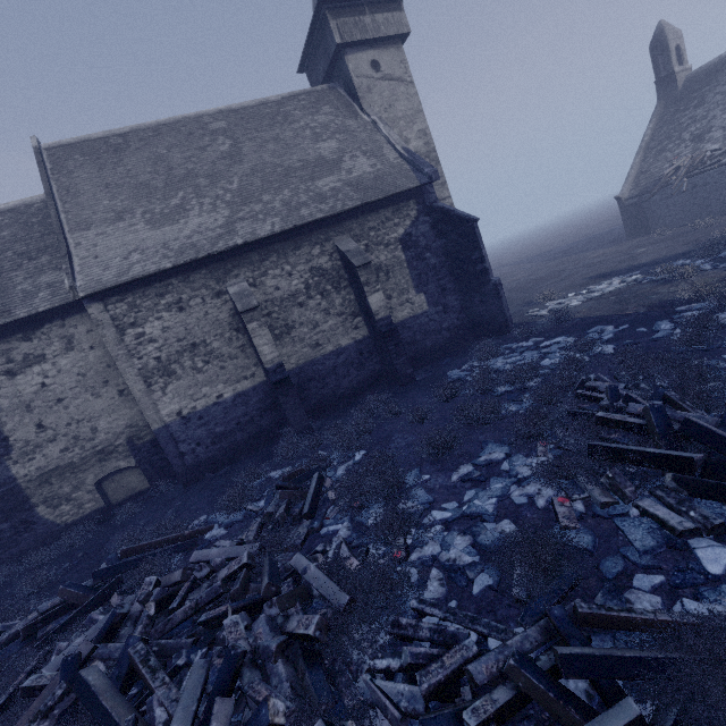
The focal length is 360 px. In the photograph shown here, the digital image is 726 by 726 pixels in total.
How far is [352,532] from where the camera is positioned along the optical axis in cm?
646

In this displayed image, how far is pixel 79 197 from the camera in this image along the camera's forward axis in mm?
12797

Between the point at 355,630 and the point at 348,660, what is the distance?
0.35 m

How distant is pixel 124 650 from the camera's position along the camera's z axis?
505cm

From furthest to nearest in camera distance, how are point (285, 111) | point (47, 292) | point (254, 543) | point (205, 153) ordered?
1. point (285, 111)
2. point (205, 153)
3. point (47, 292)
4. point (254, 543)

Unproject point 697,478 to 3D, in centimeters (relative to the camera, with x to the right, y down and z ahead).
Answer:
(402, 139, 437)

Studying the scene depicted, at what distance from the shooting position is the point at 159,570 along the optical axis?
7.49 metres

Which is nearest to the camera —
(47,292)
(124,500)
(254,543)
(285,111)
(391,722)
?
(391,722)

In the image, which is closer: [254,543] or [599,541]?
[599,541]

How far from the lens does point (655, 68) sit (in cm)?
2598

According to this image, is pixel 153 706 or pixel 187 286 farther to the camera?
pixel 187 286

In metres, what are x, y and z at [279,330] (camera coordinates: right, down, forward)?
(-3.05, -1.18, 13.27)

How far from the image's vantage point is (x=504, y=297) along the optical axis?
49.5 feet

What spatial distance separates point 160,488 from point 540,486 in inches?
486

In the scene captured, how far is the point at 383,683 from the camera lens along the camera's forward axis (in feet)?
12.1

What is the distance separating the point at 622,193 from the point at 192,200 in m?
28.5

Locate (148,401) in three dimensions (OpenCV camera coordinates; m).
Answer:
(-7.09, 1.25, 11.97)

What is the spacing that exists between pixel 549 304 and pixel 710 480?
1425 cm

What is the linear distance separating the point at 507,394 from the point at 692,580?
6118 millimetres

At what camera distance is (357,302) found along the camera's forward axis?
14.2 meters

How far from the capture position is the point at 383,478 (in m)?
7.12

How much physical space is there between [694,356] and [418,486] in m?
6.32

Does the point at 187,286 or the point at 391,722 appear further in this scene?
the point at 187,286
